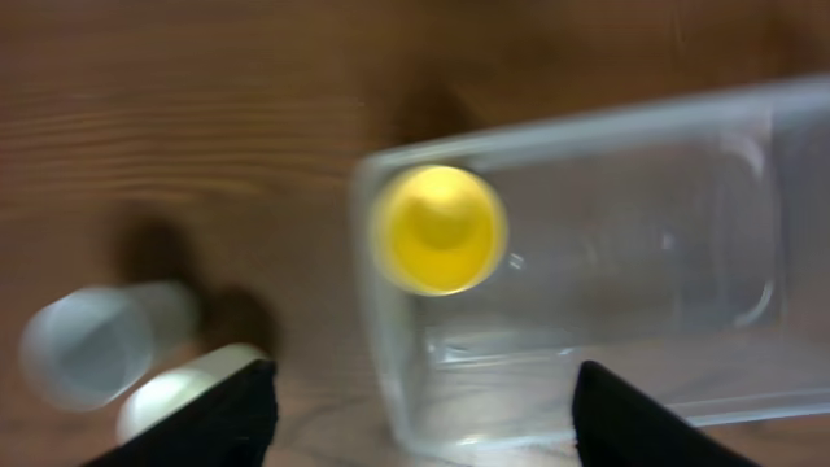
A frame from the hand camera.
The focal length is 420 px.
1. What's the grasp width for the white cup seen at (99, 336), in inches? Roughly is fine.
3 inches
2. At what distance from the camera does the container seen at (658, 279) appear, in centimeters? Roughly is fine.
34 centimeters
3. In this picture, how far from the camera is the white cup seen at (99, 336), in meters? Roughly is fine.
0.32 meters
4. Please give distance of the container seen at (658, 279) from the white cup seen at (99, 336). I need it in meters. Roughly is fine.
0.44 meters
